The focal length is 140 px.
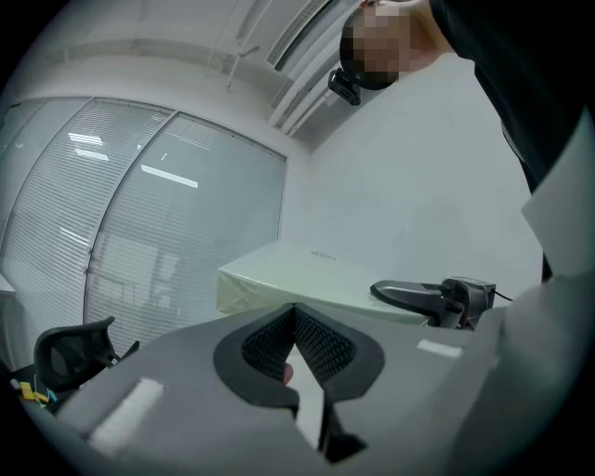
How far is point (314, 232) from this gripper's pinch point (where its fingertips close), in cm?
102.2

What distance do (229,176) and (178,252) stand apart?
0.588 meters

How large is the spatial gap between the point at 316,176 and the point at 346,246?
0.797 metres

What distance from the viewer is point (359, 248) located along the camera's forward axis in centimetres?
75.5

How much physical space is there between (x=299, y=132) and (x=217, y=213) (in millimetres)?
1422

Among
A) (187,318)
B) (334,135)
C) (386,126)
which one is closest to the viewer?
(187,318)

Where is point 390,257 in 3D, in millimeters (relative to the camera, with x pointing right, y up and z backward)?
(455, -99, -600)

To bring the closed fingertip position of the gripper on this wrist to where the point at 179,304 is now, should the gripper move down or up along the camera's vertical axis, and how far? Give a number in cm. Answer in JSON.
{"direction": "down", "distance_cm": 27.9}

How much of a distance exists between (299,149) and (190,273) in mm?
1506

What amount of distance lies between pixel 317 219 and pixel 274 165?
0.600 meters

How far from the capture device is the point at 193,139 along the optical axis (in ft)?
2.478

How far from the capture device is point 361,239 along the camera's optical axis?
760 mm

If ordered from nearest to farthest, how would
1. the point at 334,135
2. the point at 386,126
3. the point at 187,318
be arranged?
1. the point at 187,318
2. the point at 386,126
3. the point at 334,135

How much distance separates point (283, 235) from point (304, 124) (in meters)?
1.475

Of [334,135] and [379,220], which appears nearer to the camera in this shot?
[379,220]

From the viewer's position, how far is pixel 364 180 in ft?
2.672

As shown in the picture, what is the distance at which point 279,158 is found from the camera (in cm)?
119.2

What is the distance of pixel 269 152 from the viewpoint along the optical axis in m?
1.127

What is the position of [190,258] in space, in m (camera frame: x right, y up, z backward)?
(-0.545, -0.115, -0.620)

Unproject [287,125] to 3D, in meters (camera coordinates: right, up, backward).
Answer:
(-0.080, 1.115, -1.180)

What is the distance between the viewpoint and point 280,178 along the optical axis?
3.715ft

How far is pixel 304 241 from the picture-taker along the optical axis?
1.102 metres

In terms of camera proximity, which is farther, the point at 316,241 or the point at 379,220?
the point at 316,241

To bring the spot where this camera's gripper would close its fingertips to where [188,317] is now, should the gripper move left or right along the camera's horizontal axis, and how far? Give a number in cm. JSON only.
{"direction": "left", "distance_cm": 53.8}

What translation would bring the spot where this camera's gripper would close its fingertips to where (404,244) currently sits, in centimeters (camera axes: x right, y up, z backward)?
(49.7, 1.9, -44.3)

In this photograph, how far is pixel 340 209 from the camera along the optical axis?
94.0 centimetres

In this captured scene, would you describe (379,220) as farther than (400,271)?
Yes
